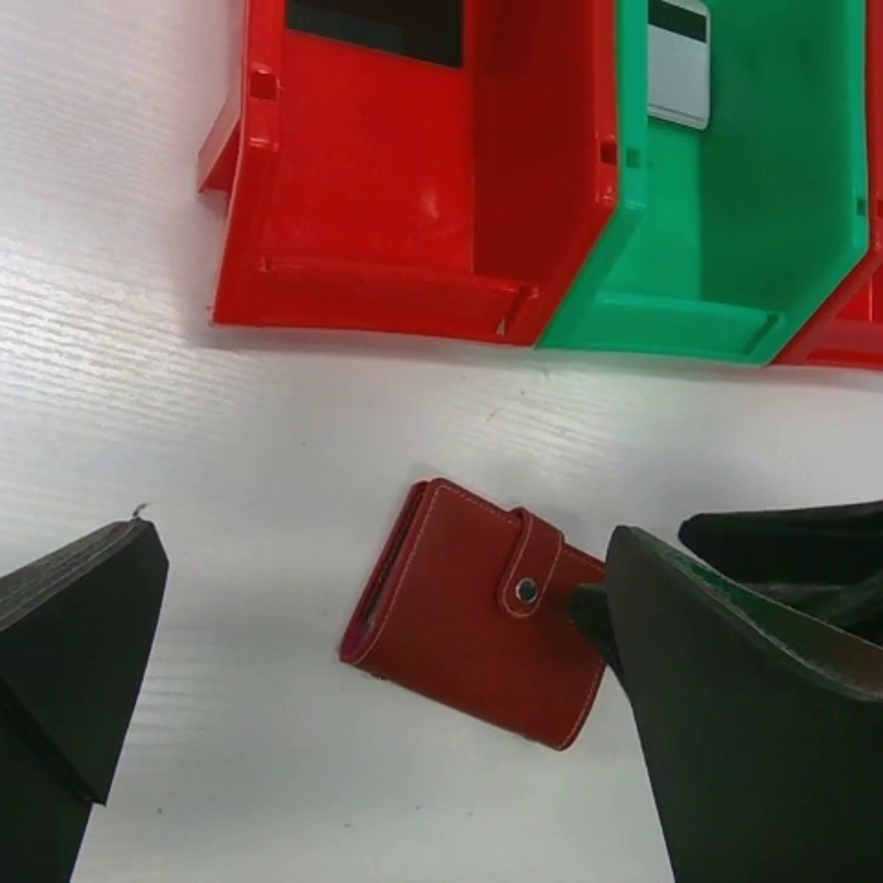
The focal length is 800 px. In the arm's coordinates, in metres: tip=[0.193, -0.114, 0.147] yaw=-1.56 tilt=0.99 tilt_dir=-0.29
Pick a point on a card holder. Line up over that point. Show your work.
Card holder: at (462, 633)
Spot straight below the gripper: (230, 512)
Gap right in the picture ≈ 0.084 m
Gap up in the picture ≈ -0.046 m
Picture right, in the arm's axes = (cos(yaw), sin(yaw)) = (cos(-1.56), sin(-1.56)) = (0.011, -1.000)
Picture up, in the arm's axes = (-sin(yaw), cos(yaw)) = (1.000, 0.011)
Move = gap right × picture right + gap up × picture up = 0.084 × (0.011, -1.000) + (-0.046) × (1.000, 0.011) = (-0.045, -0.085) m
New position = tip + move = (0.193, -0.114) + (-0.045, -0.085) = (0.148, -0.199) m
Length of the move = √((-0.045)² + (-0.085)²) = 0.096 m
Already lined up (within 0.02 m)? 0.096 ≥ 0.02, so no
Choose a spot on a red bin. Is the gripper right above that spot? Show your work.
Red bin: at (409, 155)
Spot straight below the gripper: (230, 512)
Gap right in the picture ≈ 0.066 m
Gap up in the picture ≈ 0.137 m
Picture right, in the arm's axes = (cos(yaw), sin(yaw)) = (cos(-1.56), sin(-1.56)) = (0.011, -1.000)
Picture up, in the arm's axes = (-sin(yaw), cos(yaw)) = (1.000, 0.011)
Move = gap right × picture right + gap up × picture up = 0.066 × (0.011, -1.000) + 0.137 × (1.000, 0.011) = (0.138, -0.064) m
New position = tip + move = (0.193, -0.114) + (0.138, -0.064) = (0.331, -0.178) m
Length of the move = √(0.138² + (-0.064)²) = 0.152 m
Lined up (within 0.02 m)? 0.152 ≥ 0.02, so no
